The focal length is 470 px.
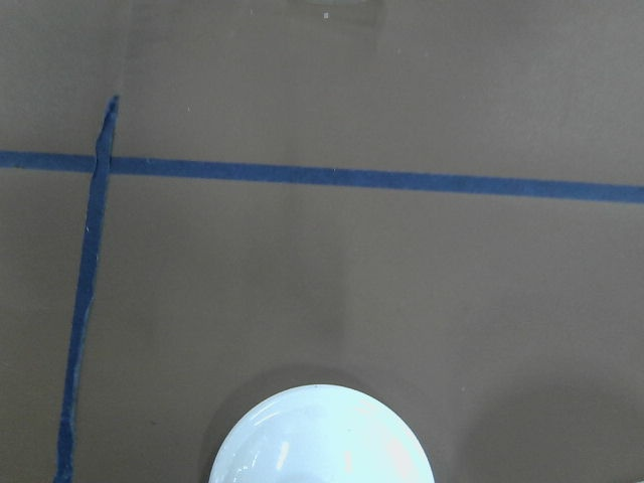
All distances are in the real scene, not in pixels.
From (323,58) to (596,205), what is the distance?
16.7 cm

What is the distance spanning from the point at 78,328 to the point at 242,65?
169mm

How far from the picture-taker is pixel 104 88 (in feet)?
0.865

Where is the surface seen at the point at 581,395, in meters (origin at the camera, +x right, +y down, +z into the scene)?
(0.131, 0.077, 0.236)

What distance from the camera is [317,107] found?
25.8 centimetres

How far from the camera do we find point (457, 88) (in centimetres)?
25.7

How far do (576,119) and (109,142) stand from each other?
257 millimetres

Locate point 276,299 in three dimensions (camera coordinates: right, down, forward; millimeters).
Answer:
(-24, 29, 244)

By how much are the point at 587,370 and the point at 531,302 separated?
44 mm

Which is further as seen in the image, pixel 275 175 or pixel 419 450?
pixel 275 175

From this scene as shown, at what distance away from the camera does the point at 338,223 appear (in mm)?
248

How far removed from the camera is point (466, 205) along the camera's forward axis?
248 mm

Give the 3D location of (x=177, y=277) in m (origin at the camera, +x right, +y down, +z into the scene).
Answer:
(-0.077, 0.018, 0.249)

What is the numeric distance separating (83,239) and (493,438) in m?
0.238

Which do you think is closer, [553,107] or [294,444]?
[294,444]

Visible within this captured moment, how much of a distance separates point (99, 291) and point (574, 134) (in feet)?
0.884

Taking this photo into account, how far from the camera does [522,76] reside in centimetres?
25.7

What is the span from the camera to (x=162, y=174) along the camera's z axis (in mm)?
256

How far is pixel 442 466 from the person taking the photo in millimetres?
232

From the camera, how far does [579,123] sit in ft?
0.830

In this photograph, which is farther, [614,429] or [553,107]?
[553,107]
